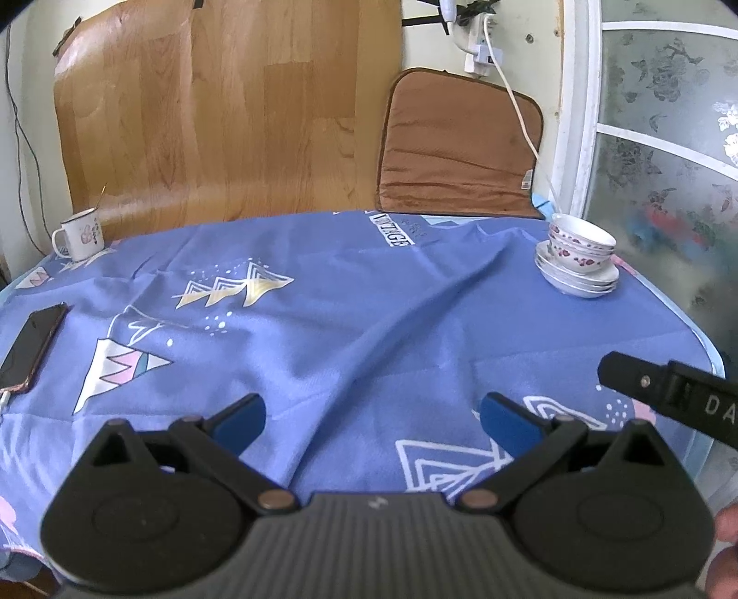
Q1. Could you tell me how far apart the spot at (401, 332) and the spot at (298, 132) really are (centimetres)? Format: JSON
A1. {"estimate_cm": 50.6}

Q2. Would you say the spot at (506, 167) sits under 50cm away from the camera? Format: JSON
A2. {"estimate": false}

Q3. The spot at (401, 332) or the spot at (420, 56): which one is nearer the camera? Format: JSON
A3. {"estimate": "spot at (401, 332)"}

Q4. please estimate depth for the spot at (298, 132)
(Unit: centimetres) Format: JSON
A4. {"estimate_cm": 59.3}

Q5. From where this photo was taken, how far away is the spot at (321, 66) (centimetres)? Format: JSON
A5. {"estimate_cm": 52.8}

